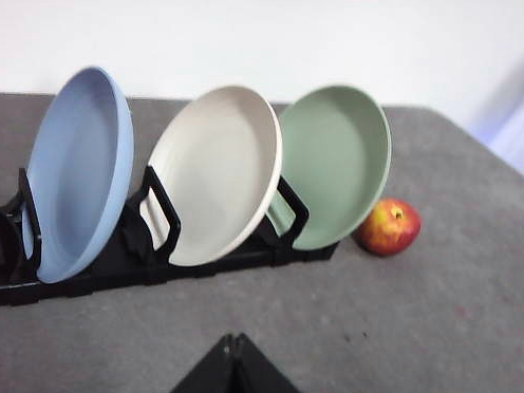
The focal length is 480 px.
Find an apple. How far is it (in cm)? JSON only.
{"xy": [391, 226], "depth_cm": 61.2}
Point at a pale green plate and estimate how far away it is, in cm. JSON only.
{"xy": [335, 130], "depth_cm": 58.5}
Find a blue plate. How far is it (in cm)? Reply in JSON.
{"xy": [79, 170], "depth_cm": 47.1}
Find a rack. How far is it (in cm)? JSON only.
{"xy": [4, 279], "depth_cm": 43.9}
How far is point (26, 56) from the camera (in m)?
0.682
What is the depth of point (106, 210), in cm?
37.2
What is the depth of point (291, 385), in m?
0.099
